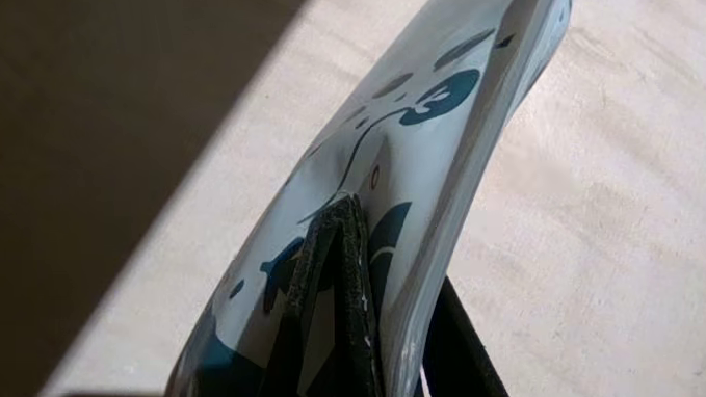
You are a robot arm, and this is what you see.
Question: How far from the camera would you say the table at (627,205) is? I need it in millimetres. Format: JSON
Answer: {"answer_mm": 247}

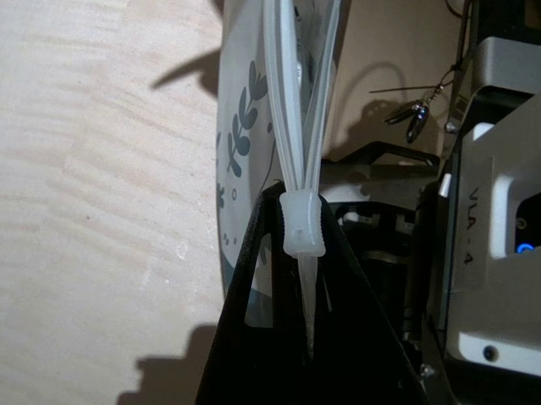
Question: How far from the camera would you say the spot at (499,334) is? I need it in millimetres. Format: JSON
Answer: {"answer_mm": 286}

